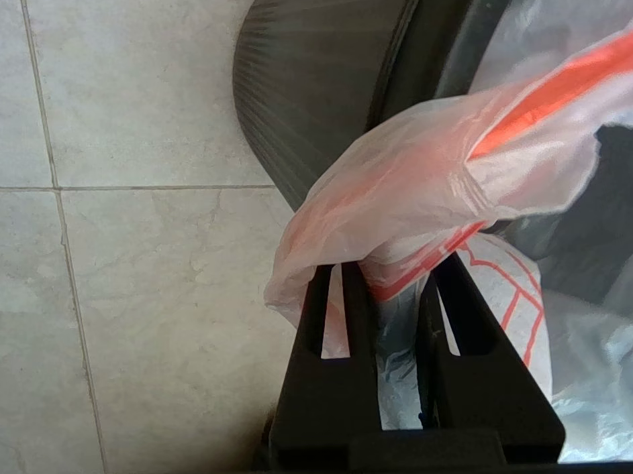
am i right that point (162, 229) is further from camera than point (0, 136)
=> yes
am i right that point (69, 183) is further from camera than point (205, 244)
=> no
Point (157, 45) and point (205, 244): distance? (in centimeters)
=> 15.9 cm
From this vantage point, how far off is point (154, 21)? (in centimeters)
=> 30.5 cm
What's the depth of point (122, 194) in this frame? (in centimeters)
=> 34.7 cm
Find the distance between point (157, 45) and the camera. (in centimeters)
=> 31.1 cm
